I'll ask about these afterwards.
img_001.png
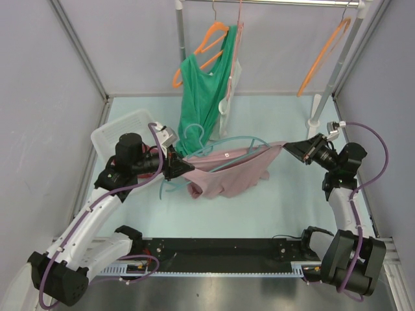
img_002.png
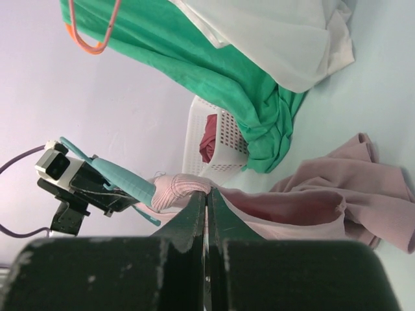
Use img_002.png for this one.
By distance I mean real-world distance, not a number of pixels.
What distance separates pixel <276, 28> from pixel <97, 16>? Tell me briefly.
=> About 10.6 inches apart.
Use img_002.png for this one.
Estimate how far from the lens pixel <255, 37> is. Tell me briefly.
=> Its depth is about 13.2 inches.
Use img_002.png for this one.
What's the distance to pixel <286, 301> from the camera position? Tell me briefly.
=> Its depth is about 1.2 inches.
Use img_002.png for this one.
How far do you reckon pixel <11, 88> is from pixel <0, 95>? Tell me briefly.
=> Roughly 1.5 inches in a straight line.
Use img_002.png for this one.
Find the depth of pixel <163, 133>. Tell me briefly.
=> Its depth is about 36.9 inches.
